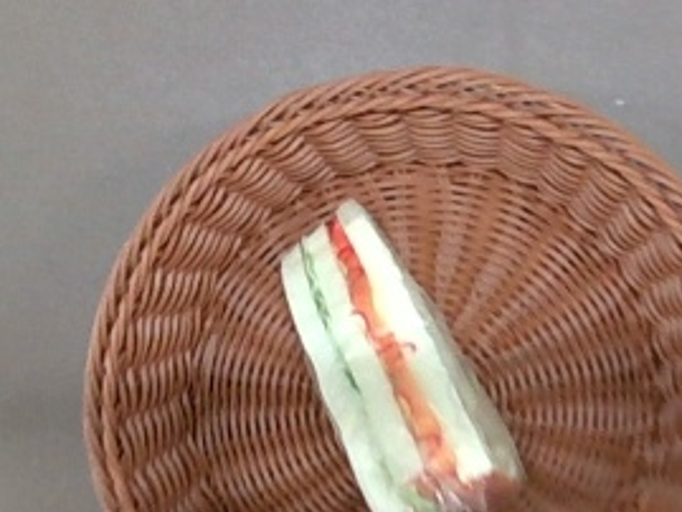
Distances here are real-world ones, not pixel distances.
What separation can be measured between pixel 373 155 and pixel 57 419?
20.3 cm

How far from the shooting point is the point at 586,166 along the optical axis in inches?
16.19

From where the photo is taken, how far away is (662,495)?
43.3cm

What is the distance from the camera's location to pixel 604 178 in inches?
16.16

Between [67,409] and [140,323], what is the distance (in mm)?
84

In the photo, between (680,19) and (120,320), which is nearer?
(120,320)

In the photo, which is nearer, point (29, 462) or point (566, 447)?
point (566, 447)

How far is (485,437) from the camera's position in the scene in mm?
359

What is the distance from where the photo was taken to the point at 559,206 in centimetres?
44.9

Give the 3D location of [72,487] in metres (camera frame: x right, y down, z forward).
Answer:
(-0.133, 0.116, 0.490)

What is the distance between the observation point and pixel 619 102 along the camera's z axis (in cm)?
45.5

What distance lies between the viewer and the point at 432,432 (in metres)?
0.350

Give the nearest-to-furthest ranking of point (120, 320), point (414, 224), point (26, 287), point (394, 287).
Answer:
point (394, 287), point (120, 320), point (414, 224), point (26, 287)

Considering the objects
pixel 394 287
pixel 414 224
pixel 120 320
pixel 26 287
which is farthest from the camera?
pixel 26 287

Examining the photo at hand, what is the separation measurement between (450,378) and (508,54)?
6.78 inches

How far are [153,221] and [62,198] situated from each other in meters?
0.081

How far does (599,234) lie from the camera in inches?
17.46

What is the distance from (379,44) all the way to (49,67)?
154mm

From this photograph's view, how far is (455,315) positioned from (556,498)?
0.101 m

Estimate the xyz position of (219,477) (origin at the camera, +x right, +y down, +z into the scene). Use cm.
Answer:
(-5.8, 10.7, 47.0)

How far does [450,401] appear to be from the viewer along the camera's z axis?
35.6 centimetres

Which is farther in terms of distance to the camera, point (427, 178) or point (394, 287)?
point (427, 178)

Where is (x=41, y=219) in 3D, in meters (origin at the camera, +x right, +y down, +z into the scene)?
(-0.141, -0.016, 0.483)
